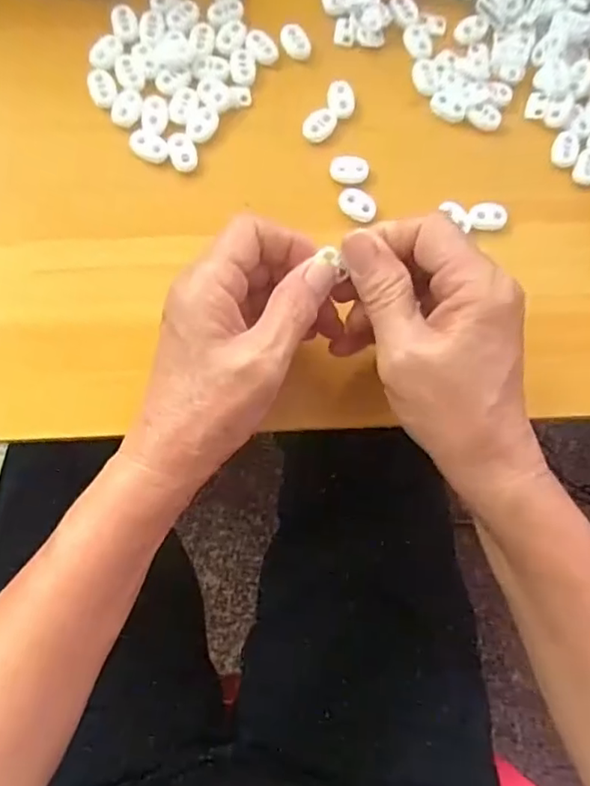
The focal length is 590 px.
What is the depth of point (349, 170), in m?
0.342
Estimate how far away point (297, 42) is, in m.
0.354
